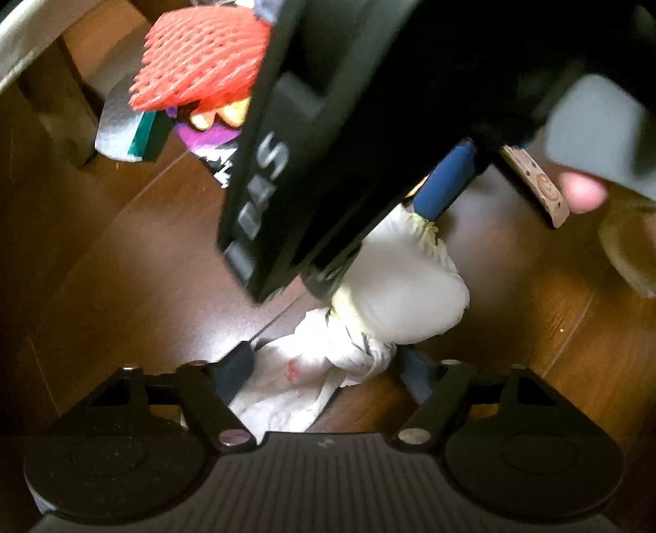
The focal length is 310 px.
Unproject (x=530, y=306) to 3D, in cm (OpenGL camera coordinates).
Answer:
(12.6, -2.3, -15.4)

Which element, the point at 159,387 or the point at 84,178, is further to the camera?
the point at 84,178

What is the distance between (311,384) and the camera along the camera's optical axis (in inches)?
5.47

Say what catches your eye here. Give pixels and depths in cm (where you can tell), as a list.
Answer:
- crumpled white tissue (294, 390): 14.0 cm
- wooden furniture leg (57, 115)
- grey-and-green packet (127, 131)
- dark wooden floor (123, 263): 17.4 cm

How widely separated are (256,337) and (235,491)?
121 millimetres

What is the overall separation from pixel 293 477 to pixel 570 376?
19.5 centimetres

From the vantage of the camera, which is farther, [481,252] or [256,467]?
[481,252]

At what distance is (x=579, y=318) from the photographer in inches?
5.83

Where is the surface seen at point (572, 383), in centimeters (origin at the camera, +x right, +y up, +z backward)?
(16.4, -7.6, -14.0)

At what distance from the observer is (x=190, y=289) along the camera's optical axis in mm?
169

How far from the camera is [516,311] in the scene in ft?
0.505

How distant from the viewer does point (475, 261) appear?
0.162 m

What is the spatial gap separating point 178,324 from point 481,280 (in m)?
0.177

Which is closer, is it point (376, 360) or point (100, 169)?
point (376, 360)

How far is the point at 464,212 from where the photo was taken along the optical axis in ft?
0.550

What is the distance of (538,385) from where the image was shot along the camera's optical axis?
6.8 cm

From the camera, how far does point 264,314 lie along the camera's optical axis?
163 millimetres

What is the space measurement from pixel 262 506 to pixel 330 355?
0.316 ft
